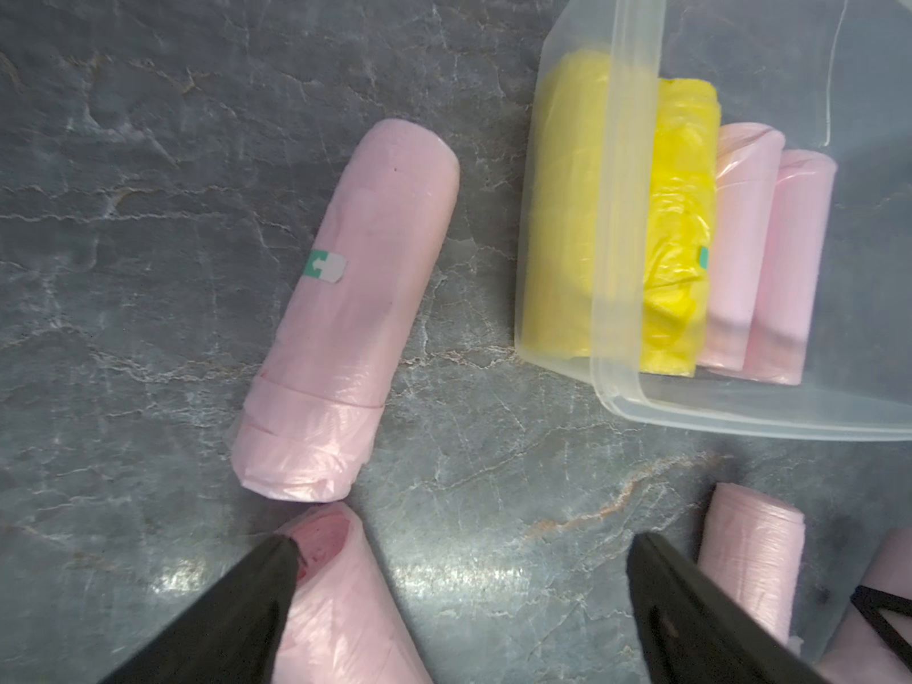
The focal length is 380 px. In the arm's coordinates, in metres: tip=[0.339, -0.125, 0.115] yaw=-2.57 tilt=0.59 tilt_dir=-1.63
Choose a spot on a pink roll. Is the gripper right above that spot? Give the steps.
Pink roll: pixel (342, 597)
Where the gripper would land: (377, 444)
Error right in the picture ~ -0.020 m
Error up in the picture ~ -0.043 m
Picture right, in the arm's axes = (cos(yaw), sin(yaw)) = (cos(-2.57), sin(-2.57)) = (-0.841, -0.541)
Picture up, in the arm's axes = (-sin(yaw), cos(yaw)) = (0.541, -0.841)
Move = error right * picture right + error up * picture up = -0.020 * (-0.841, -0.541) + (-0.043) * (0.541, -0.841) = (-0.006, 0.047) m
New position = tip + move = (0.339, -0.125) + (-0.006, 0.047) = (0.333, -0.078) m
Distance to move = sqrt((-0.006)**2 + 0.047**2) = 0.047 m
Lined up (within 0.02 m)? 0.047 >= 0.02, so no
